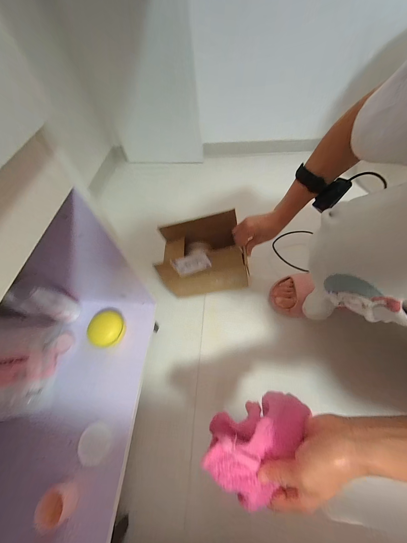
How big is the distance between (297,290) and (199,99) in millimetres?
703

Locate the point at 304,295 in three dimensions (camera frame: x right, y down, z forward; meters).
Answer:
(0.244, 0.058, 0.492)

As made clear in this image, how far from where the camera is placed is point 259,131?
2.597 feet

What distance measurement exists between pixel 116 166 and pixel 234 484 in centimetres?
108.4

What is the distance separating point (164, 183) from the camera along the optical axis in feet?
3.196

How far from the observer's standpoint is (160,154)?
3.236 feet

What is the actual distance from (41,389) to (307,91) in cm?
99.8

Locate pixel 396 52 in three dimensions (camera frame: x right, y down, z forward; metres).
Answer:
(0.563, -0.638, 0.594)

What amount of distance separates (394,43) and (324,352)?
0.850 metres

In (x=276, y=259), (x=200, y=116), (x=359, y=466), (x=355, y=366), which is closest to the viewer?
(x=359, y=466)

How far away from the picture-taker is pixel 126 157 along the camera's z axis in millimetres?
971

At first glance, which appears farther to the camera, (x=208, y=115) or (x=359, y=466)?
(x=208, y=115)

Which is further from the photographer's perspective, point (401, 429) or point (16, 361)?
point (16, 361)

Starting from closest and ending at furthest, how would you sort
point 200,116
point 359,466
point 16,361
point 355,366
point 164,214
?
point 359,466 < point 16,361 < point 355,366 < point 200,116 < point 164,214

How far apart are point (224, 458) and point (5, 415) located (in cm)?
34.9

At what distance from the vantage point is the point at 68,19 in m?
0.575

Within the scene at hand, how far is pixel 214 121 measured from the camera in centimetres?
82.7

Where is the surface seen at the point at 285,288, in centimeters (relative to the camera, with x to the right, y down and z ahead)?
(20.7, 4.2, 51.6)

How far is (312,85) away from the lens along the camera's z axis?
597 mm

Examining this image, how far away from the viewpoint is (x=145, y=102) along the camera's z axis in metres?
0.734

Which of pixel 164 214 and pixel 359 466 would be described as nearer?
pixel 359 466

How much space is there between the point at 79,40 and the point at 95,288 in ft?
2.436

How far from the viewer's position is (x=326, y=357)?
0.445 meters
